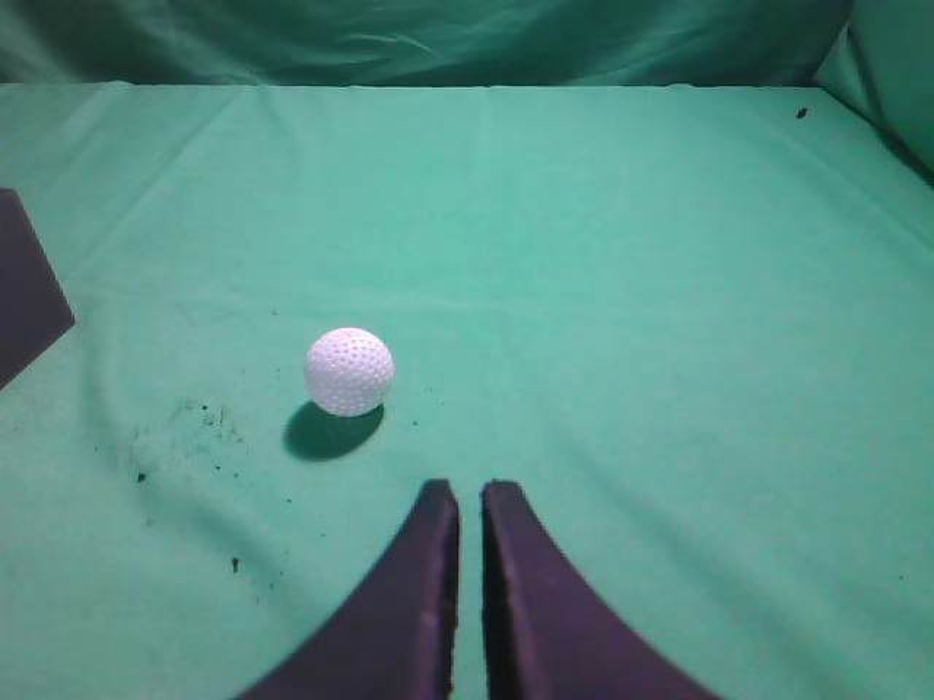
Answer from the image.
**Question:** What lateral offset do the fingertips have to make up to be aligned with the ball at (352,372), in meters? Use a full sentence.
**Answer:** The left/right gap between the gripper fingers and the ball at (352,372) measures 0.044 meters to the left.

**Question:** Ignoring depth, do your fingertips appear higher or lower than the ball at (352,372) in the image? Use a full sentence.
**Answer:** The fingertips are lower in the image.

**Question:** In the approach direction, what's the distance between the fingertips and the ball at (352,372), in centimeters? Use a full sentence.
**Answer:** For the fingertips to be even with the ball at (352,372), the arm must advance 17.0 centimeters.

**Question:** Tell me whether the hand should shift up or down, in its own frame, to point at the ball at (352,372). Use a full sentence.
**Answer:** In gripper coordinates, the vertical direction toward the ball at (352,372) is down.

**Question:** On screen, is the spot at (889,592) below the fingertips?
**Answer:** Yes.

